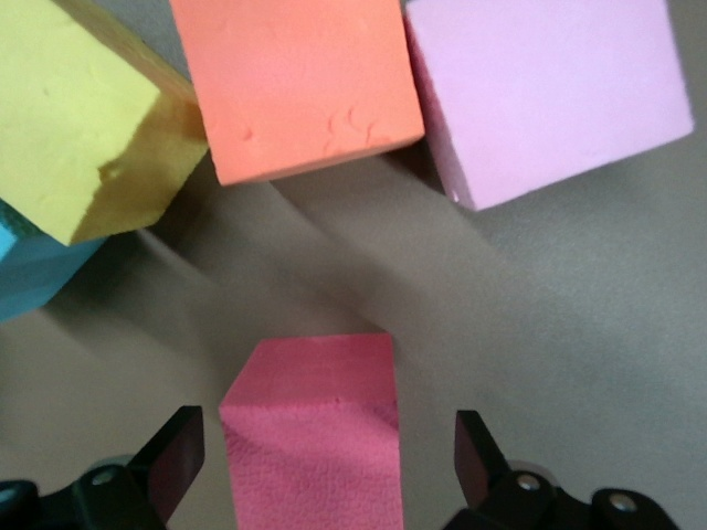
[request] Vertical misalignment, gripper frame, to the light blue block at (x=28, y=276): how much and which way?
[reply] 6.0 centimetres up.
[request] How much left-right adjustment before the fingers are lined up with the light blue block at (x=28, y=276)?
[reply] 11.4 centimetres to the left.
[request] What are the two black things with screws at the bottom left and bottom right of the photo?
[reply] They are the fingers of a gripper.
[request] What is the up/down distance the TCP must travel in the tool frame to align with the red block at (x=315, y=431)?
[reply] 1.0 centimetres up.
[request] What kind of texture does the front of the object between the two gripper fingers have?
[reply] Rough and finely bumpy
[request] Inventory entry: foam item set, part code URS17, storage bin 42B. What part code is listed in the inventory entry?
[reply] URS17
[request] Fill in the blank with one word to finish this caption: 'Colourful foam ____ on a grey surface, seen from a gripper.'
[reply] Blocks
